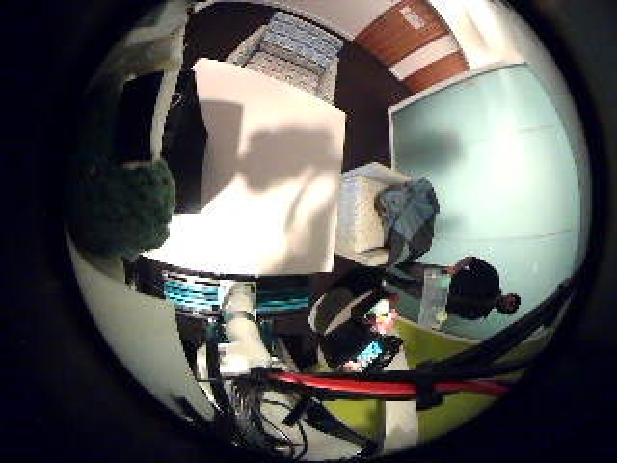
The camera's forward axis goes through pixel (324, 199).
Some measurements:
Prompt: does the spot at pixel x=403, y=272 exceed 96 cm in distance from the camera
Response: yep

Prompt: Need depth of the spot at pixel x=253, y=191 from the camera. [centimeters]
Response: Roughly 45.5 cm.

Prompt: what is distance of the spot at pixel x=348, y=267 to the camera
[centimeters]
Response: Maybe 159.9 cm.

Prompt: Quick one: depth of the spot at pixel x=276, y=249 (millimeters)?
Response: 477 mm from the camera.

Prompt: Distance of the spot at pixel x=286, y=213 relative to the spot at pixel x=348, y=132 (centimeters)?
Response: Looks like 164.6 cm.

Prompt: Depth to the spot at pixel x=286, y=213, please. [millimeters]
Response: Depth: 511 mm.

